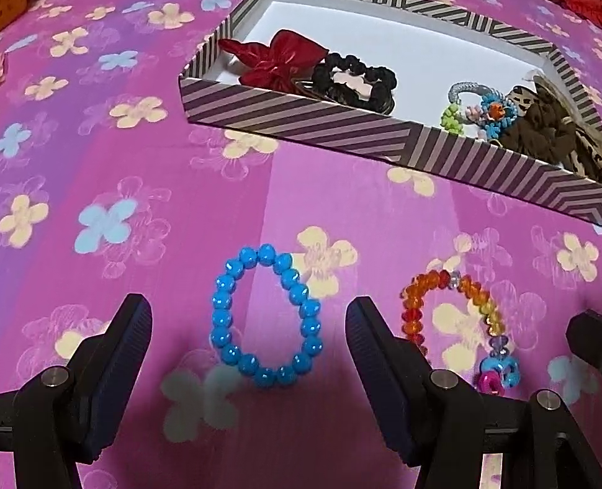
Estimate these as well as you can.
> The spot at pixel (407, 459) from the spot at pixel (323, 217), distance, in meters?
about 0.153 m
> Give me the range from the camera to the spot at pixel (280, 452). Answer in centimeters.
about 14.5 cm
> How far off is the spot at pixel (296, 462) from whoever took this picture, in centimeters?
about 14.3 cm
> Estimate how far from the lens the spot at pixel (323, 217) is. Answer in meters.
about 0.210 m
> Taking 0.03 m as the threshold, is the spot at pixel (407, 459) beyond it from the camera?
yep
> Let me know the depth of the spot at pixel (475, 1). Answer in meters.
about 0.441 m
